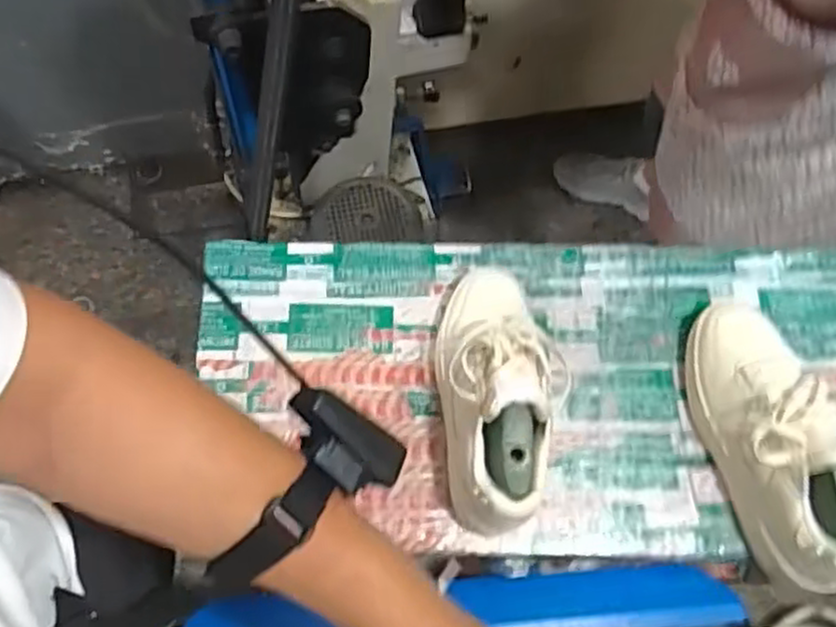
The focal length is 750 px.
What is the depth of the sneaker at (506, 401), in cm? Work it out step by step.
Edge pixels: (485, 266), (518, 528)
True span across the line of sight ~ 24.3 cm
Span in the image = sqrt((518 - 485)**2 + (528 - 266)**2) = 264 px
Depth = focal length * true span / span in the image = 750 * 24.3 / 264 = 69.0 cm
